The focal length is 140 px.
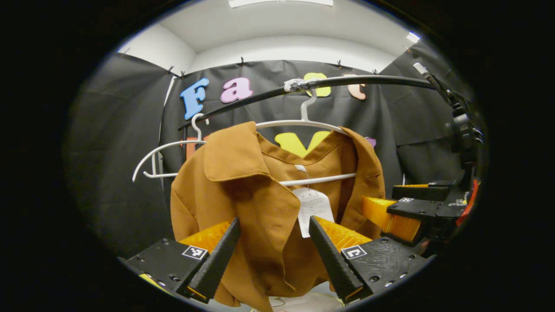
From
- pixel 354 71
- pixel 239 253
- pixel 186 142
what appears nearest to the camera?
pixel 239 253

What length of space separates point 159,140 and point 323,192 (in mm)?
1046

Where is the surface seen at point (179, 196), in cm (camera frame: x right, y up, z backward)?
(-11.5, -5.0, -12.8)

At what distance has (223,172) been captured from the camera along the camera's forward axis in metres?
0.115

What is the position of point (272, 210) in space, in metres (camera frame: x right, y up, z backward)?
(-0.004, -0.064, -0.140)

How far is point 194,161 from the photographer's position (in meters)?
0.137

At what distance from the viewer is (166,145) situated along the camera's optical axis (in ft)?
0.770

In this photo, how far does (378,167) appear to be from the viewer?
173 mm

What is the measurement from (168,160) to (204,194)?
85.0 cm

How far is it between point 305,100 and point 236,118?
40.8 centimetres

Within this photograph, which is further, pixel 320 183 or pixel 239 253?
pixel 320 183

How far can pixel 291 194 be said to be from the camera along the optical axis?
148 millimetres

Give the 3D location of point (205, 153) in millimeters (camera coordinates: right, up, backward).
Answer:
(-68, 6, -120)

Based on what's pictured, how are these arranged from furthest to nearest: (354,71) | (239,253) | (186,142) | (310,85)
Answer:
1. (354,71)
2. (186,142)
3. (310,85)
4. (239,253)

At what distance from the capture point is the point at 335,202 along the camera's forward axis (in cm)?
19.9

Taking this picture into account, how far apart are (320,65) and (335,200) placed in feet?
3.288

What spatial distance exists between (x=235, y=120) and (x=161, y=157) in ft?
1.957

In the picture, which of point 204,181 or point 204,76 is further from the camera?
point 204,76

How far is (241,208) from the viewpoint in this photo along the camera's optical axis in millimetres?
146

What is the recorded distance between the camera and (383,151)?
2.180 ft

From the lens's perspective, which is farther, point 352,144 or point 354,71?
point 354,71

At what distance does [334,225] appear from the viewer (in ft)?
0.348

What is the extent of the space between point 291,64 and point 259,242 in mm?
1050
